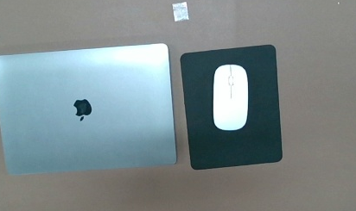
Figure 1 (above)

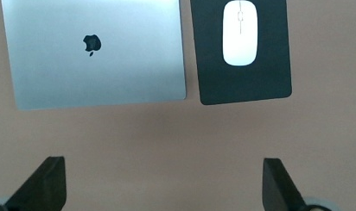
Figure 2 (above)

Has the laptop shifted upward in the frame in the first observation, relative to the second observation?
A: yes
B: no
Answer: B
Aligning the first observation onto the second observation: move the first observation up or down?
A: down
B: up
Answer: B
